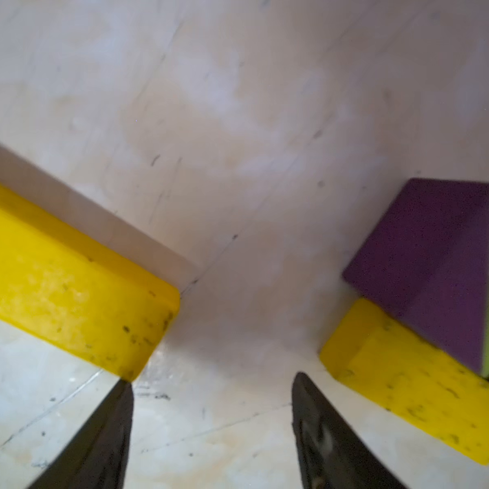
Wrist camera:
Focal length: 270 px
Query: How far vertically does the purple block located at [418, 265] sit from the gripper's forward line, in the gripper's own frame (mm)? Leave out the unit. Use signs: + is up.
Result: 44
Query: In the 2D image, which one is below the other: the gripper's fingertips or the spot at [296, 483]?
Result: the spot at [296, 483]
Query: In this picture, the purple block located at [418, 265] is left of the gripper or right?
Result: right
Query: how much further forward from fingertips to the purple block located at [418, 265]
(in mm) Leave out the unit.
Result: 10
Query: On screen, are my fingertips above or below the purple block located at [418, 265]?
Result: below
